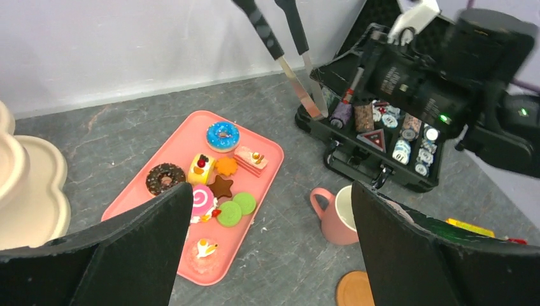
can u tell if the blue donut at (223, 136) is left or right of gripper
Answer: left
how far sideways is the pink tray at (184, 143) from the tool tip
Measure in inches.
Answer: 6.9 inches to the left
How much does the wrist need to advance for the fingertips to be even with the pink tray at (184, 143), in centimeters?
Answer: approximately 28.8 centimeters
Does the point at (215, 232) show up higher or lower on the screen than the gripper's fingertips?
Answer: lower
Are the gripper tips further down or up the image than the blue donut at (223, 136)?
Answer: down
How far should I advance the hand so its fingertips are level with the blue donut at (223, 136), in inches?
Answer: approximately 11.8 inches
